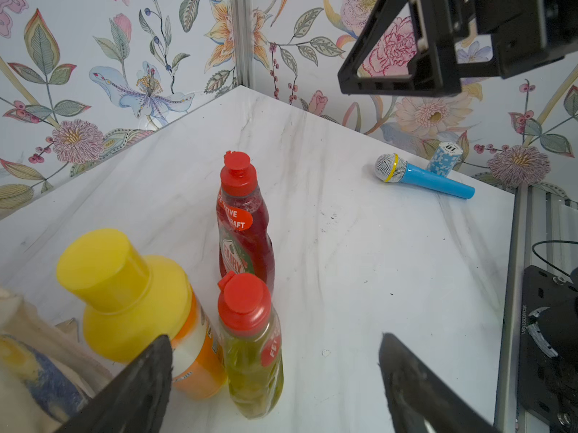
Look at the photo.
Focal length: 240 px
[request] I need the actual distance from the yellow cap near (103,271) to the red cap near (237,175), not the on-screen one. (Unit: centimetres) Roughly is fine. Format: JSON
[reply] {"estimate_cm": 11}
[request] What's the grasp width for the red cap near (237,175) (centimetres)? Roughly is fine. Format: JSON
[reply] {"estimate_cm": 3}
